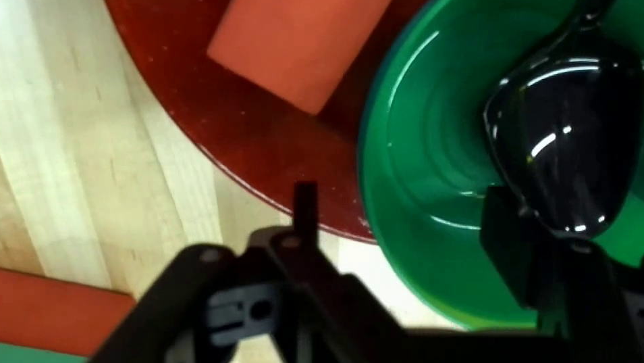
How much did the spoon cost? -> The photo doesn't show what the spoon cost, so I can't tell.
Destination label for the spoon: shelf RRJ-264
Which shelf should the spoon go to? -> Shelf RRJ-264
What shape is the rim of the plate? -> The rim of the plate is curved, like part of a circle.
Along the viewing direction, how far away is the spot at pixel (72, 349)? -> 7.6 in
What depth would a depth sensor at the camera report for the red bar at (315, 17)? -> 5.2 in
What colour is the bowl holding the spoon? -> Green
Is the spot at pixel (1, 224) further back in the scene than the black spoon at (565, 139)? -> yes
